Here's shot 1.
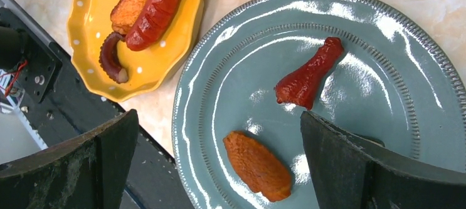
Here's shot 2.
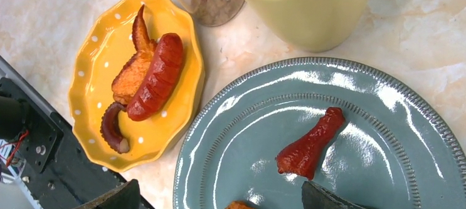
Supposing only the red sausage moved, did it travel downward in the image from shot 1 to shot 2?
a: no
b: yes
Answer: b: yes
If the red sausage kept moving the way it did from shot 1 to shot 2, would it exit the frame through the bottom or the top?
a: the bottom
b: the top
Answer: a: the bottom
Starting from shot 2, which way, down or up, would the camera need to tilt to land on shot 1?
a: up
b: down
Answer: b: down
